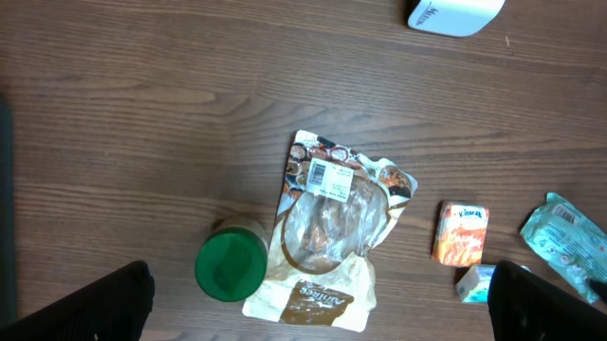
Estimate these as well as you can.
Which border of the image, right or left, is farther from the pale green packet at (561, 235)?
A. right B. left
B.
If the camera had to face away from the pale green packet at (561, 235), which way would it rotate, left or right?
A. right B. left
B.
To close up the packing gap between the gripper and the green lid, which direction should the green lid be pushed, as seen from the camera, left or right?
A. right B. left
A.
